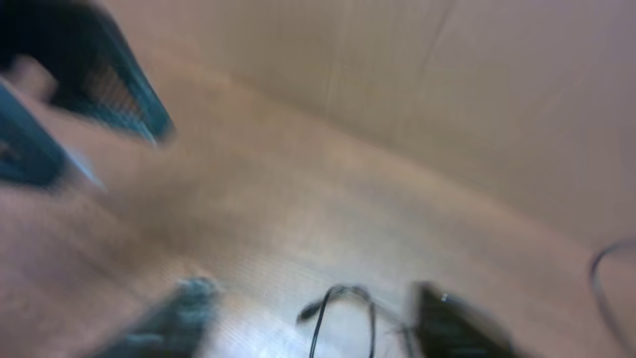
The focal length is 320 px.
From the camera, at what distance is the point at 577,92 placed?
40.2 centimetres

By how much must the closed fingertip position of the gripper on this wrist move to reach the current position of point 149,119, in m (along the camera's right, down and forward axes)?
(-0.098, -0.069, 0.095)

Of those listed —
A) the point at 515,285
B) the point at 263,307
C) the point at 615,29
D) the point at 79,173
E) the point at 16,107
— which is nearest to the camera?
the point at 16,107

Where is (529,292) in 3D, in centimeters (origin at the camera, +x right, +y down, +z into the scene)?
(34.1, 18.4, 50.9)

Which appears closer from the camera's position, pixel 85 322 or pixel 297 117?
pixel 85 322

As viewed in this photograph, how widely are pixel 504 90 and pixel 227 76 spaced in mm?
546

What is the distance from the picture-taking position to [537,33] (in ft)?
1.233

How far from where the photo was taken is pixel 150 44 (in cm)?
76.2

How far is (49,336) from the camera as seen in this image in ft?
1.442

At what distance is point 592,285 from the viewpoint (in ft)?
1.707

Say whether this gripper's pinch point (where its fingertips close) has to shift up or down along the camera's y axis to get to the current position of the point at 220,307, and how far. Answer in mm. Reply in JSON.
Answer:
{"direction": "down", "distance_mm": 156}

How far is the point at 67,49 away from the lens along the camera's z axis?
0.178 metres

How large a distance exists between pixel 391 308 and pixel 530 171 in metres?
0.319

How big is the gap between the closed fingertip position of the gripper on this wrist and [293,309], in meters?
0.415

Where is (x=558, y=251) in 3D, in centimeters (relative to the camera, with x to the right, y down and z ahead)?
(41.9, 12.6, 54.8)

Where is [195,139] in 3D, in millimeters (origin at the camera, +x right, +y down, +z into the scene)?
(-232, -73, 624)

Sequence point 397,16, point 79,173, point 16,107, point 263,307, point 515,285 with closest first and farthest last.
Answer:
point 16,107
point 397,16
point 263,307
point 515,285
point 79,173

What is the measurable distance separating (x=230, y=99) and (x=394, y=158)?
1.188 feet

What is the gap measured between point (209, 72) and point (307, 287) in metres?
0.519

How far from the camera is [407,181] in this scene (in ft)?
1.980

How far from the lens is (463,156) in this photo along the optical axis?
57.2 cm

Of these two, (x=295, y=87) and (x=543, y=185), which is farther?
(x=295, y=87)

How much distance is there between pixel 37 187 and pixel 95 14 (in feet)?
0.363

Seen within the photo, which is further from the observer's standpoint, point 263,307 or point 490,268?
point 490,268

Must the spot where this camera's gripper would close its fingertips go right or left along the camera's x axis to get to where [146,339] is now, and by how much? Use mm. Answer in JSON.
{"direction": "left", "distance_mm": 32}

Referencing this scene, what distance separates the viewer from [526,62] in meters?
0.406

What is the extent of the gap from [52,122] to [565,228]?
98.5cm
